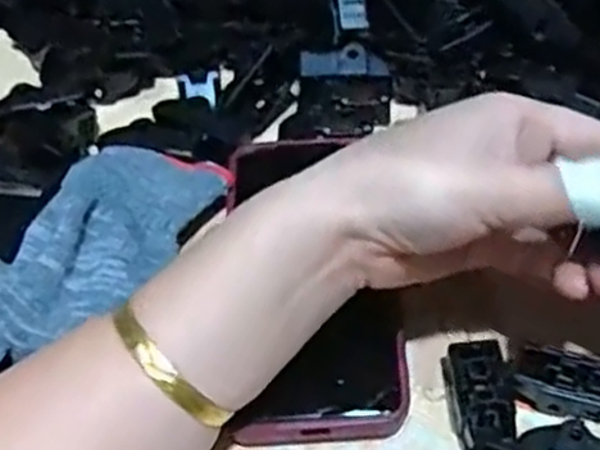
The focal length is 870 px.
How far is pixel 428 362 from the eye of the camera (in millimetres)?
367

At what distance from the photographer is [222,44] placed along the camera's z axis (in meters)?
0.485

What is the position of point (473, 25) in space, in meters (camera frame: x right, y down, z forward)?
(0.094, -0.105, 0.470)

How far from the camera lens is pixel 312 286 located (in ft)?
0.978

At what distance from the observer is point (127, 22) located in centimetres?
49.2

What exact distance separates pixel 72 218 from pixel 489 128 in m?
0.180

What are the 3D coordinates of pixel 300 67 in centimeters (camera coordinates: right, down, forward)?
(0.2, -7.9, 46.1)

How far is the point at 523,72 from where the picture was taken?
0.462 metres

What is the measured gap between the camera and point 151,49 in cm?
48.8

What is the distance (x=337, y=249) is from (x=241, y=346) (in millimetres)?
47

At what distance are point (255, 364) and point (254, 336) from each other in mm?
11

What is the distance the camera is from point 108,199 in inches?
15.69

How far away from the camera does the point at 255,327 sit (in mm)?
298

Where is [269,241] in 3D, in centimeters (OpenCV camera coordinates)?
(-0.9, 0.6, 29.4)

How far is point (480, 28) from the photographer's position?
0.468 meters
